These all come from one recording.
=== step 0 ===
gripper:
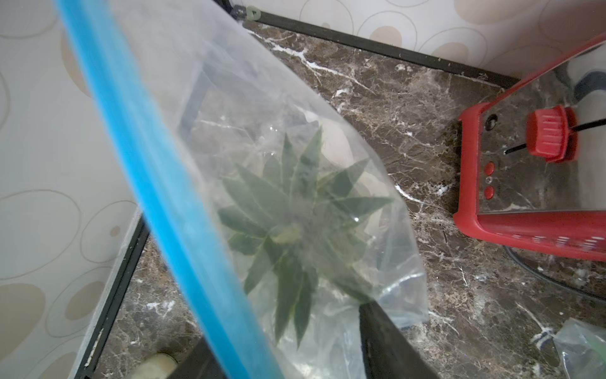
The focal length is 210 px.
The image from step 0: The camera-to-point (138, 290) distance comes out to 33.3 centimetres.
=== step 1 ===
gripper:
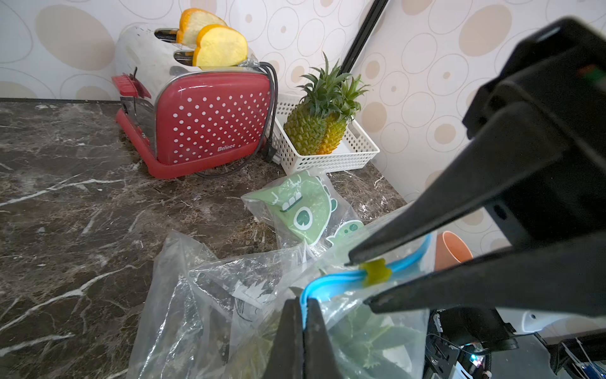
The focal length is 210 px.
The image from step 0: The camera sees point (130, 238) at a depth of 39.3 centimetres.
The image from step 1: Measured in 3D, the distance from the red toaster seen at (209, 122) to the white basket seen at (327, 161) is 31.4 centimetres.
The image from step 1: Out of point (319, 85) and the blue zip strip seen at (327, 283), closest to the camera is the blue zip strip seen at (327, 283).
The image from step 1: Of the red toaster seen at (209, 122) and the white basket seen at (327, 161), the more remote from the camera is the white basket.
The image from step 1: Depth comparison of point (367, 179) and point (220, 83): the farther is point (367, 179).
